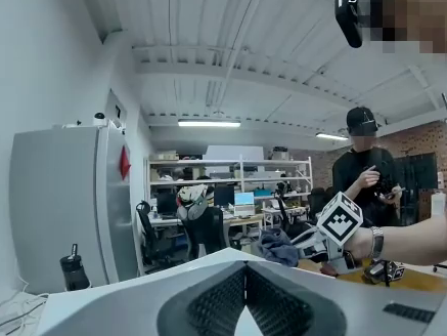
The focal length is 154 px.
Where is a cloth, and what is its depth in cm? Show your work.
Pixel: (276, 246)
Opposite edges: (259, 239), (297, 251)
Size in pixels = sqrt((297 - 259)**2 + (251 - 239)**2) = 40 px
Actual size ~ 9.2 cm
Distance from the camera = focal length * actual size / size in pixels = 154 * 9.2 / 40 = 35.4 cm
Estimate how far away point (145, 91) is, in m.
2.102
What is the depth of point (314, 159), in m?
4.434
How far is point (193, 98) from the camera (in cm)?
256.1
